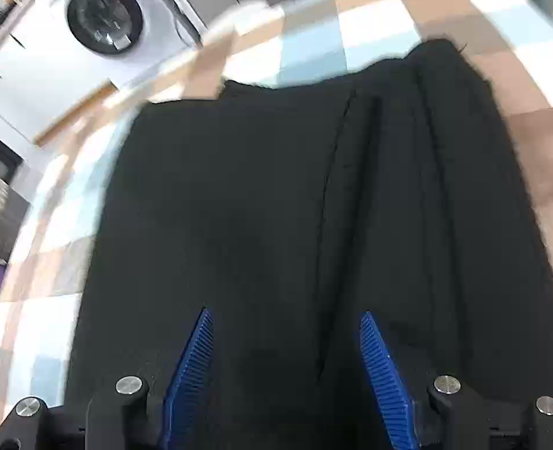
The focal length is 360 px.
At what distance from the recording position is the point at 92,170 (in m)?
0.418

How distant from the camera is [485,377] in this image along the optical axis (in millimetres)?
114

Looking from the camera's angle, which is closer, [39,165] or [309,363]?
[309,363]

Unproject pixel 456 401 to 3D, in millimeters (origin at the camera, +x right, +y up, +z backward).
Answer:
(39, -38, -64)

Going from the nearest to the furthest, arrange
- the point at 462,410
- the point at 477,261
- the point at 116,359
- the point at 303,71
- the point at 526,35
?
the point at 462,410
the point at 477,261
the point at 116,359
the point at 526,35
the point at 303,71

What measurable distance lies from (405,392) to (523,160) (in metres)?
0.169

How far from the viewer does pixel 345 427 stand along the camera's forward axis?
0.432 feet

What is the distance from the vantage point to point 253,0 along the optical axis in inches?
52.10

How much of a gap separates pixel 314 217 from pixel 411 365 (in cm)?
10.7

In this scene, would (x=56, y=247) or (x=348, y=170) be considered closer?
(x=348, y=170)

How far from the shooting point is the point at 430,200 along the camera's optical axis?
0.164 m

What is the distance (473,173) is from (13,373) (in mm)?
463

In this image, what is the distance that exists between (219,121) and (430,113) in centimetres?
13.9

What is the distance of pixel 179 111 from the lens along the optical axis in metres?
0.258

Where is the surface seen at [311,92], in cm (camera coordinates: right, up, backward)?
(2.3, 8.9, -23.0)

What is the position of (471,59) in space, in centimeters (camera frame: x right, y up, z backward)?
(15.0, 12.9, -22.7)

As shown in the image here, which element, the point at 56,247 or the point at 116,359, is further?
the point at 56,247

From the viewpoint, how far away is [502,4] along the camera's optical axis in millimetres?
243

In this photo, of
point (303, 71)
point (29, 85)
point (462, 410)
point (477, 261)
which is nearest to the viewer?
point (462, 410)

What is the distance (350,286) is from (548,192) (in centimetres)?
12.3

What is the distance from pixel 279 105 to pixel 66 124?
3.043 metres

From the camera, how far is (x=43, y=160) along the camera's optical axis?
8.204 ft

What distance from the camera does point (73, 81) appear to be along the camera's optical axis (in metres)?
2.214
